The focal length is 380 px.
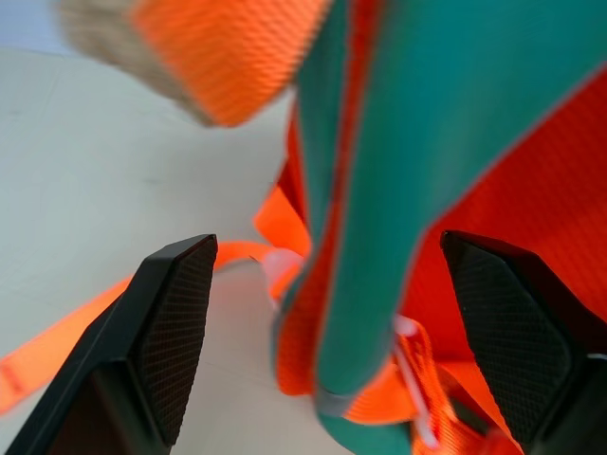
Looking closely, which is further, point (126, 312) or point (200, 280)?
point (200, 280)

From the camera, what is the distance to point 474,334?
8.7 cm

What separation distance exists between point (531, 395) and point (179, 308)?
68 millimetres

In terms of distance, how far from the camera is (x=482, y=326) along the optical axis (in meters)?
0.083

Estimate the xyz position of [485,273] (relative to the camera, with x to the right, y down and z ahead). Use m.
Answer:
(0.041, 0.010, 0.082)

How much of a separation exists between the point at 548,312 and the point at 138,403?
7.1cm

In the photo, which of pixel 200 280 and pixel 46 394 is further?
pixel 200 280

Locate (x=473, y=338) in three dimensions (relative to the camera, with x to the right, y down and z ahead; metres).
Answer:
(0.041, 0.026, 0.088)

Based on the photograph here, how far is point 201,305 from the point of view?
0.091 meters

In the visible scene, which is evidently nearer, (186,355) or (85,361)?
(85,361)

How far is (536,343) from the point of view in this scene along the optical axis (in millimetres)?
65

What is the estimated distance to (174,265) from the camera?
7.4 centimetres

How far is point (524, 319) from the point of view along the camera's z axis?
6.8cm

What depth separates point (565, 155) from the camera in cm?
7.8

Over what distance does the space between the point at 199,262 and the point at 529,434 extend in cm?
7.6

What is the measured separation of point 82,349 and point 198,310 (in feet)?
0.100

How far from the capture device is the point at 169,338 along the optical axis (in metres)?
0.069

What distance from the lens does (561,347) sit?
0.059 m

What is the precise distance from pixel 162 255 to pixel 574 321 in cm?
7.8

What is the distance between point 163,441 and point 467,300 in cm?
7.3

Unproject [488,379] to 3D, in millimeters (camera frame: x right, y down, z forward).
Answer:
(42, 34, 82)
